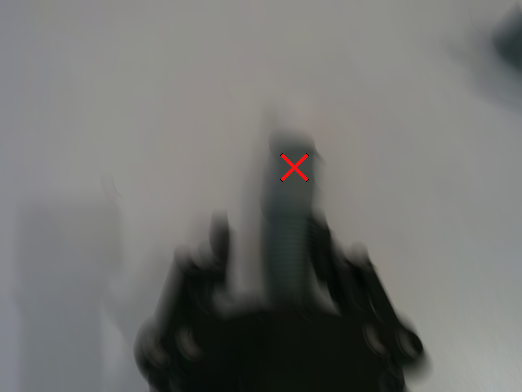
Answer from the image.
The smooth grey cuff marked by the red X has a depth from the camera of 16.6 cm.
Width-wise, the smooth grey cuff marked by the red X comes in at 2.4 cm.
